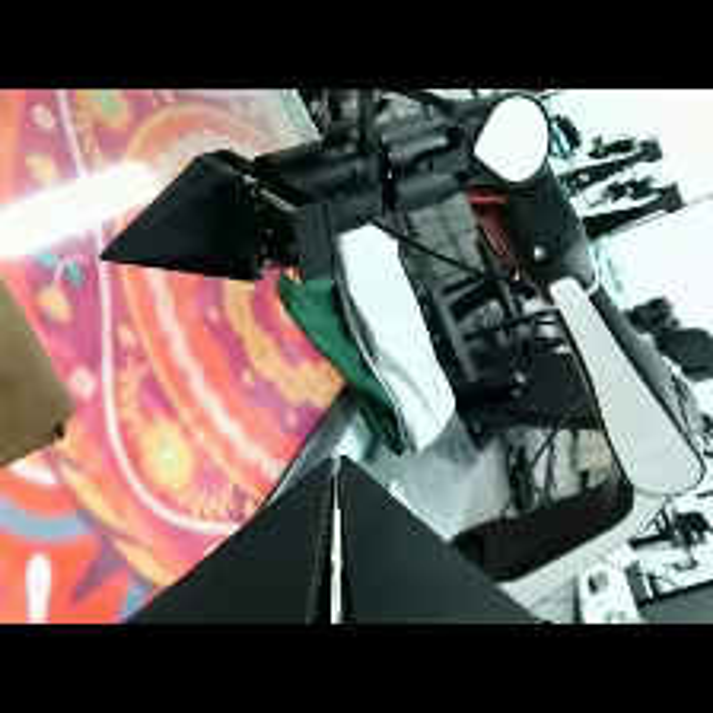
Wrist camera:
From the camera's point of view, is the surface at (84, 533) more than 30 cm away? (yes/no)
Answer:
Yes
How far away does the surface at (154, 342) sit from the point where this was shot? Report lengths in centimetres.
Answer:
Roughly 68.6 cm
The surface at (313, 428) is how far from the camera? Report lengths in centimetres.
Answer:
Roughly 89.5 cm
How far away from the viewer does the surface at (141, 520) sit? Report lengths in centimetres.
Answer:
Roughly 61.4 cm
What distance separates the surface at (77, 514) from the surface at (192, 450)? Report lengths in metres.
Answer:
Roughly 0.150 m
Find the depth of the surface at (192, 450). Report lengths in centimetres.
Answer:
Roughly 69.3 cm
